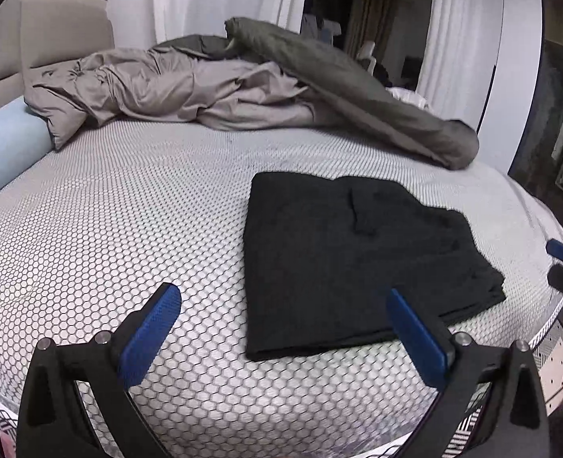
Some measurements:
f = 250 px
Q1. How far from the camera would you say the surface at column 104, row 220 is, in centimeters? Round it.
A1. Roughly 29 cm.

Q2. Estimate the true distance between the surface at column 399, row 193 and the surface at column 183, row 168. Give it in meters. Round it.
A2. It comes to 0.40 m.

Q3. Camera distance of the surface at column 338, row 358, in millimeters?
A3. I'd say 199 mm.

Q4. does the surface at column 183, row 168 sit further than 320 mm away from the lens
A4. Yes

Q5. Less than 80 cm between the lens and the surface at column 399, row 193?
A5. Yes

